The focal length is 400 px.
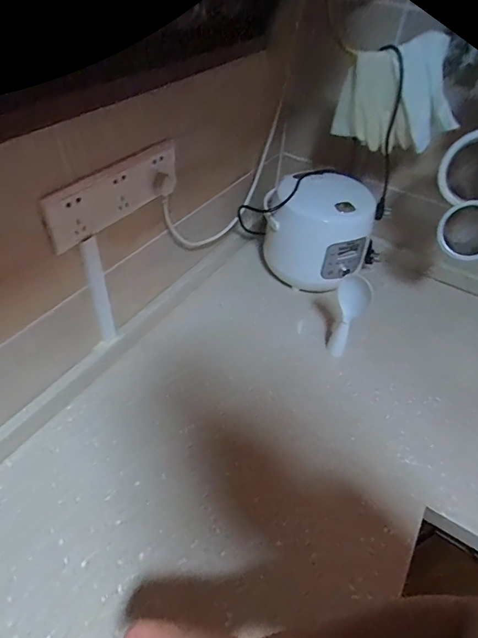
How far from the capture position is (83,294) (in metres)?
0.663

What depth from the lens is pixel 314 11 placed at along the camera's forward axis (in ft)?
2.365

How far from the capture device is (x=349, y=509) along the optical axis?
0.602 m

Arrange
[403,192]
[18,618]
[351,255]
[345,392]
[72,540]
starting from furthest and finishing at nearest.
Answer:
[403,192]
[351,255]
[345,392]
[72,540]
[18,618]

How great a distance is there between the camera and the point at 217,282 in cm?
93.7

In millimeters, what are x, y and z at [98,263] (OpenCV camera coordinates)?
(-220, -87, 626)

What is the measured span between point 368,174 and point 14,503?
0.856 m

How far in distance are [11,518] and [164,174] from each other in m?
0.559

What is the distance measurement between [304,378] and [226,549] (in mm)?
332

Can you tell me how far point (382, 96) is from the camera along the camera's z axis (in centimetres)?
69.2

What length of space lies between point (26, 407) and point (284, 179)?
26.10 inches

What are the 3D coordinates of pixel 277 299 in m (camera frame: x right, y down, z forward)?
(0.089, -0.044, 0.919)

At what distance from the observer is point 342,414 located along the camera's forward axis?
721 mm

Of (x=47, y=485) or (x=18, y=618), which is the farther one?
(x=47, y=485)

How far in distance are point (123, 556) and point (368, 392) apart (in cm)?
48.7

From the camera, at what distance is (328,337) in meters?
0.811

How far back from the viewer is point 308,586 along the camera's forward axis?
53.3cm

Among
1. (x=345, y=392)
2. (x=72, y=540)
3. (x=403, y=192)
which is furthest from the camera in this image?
(x=403, y=192)

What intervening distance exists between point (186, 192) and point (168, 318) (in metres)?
0.315

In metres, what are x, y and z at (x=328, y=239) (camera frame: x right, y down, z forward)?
(0.180, -0.159, 0.803)

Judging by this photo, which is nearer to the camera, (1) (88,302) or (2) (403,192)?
(1) (88,302)

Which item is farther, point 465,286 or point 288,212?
point 465,286

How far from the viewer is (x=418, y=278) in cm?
106.2
